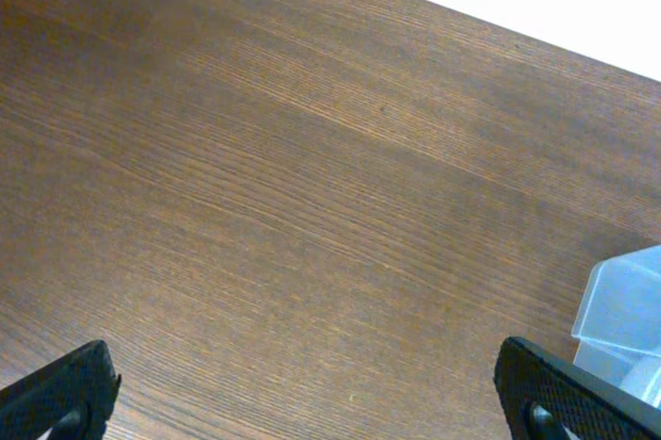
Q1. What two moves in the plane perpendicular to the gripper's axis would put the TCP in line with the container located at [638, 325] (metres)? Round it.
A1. right: 0.25m, down: 0.14m

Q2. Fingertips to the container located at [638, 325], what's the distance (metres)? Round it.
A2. approx. 0.33m

